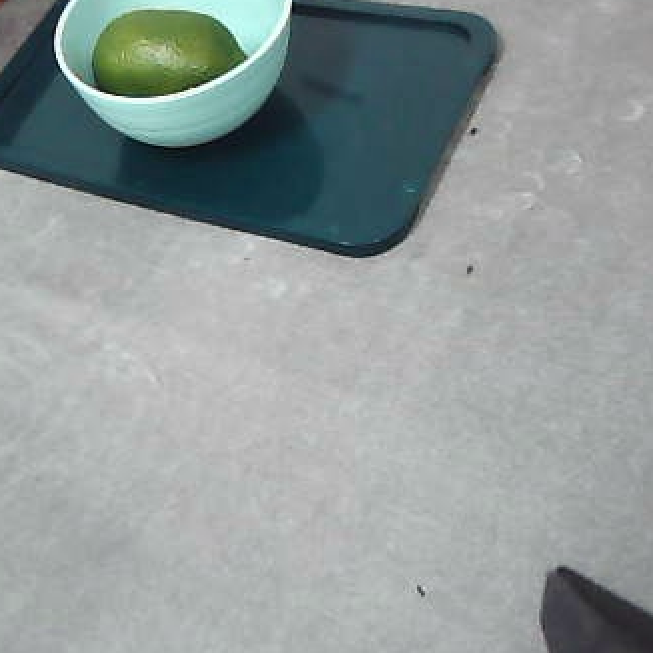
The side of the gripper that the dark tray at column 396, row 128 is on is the right.
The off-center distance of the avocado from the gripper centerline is 20 millimetres left.
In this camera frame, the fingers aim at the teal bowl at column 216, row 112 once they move up.
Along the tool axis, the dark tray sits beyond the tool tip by 361 millimetres.
